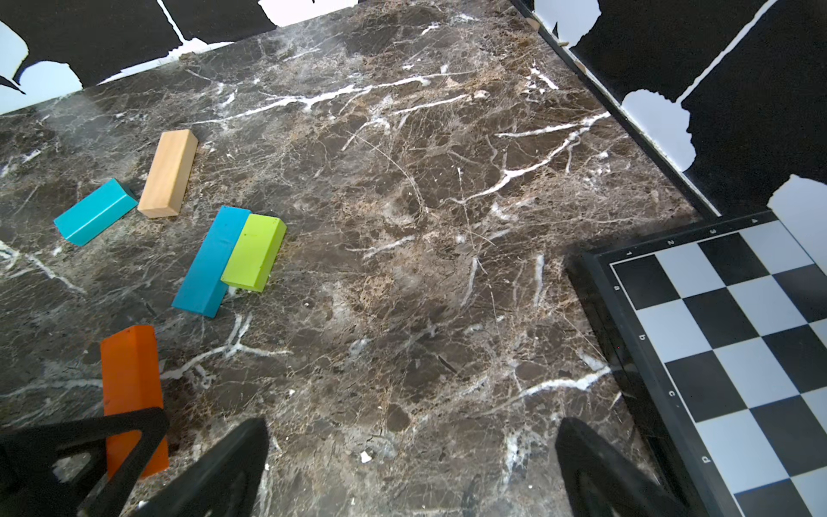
In this wrist-cam shot, is the blue bar at (202, 291) on the left or the right side of the fingers?

left

At what distance from the camera does the green block at (248, 268) appear, in mm? A rough figure will do. Digits only.

239

Give the lateral move that would center the gripper on the green block at (248, 268). [mm] A rough figure will do. Digits only. Use signs: + is left.

134

How much farther forward along the tool axis is the blue bar at (202, 291) than the fingertips, in mm? A rough figure will do. Digits only.

136

